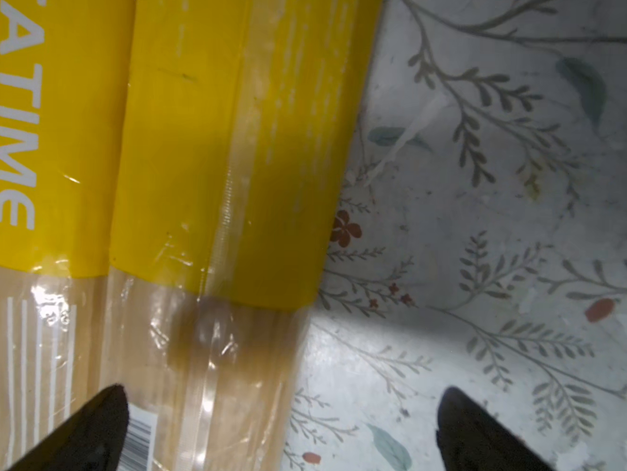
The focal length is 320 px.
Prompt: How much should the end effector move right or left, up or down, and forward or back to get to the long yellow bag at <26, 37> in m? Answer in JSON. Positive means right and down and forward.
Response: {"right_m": -0.085, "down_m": -0.093, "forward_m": 0.054}

